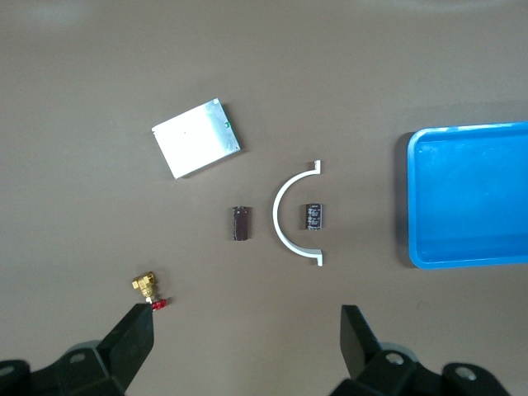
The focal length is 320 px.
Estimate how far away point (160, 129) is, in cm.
56.5
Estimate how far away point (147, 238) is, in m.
0.628
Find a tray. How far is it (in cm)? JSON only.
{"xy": [466, 171], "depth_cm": 61.0}
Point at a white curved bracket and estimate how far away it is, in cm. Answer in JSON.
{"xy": [314, 253], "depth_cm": 60.9}
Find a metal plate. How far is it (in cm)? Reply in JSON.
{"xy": [196, 138], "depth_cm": 56.7}
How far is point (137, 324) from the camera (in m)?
0.134
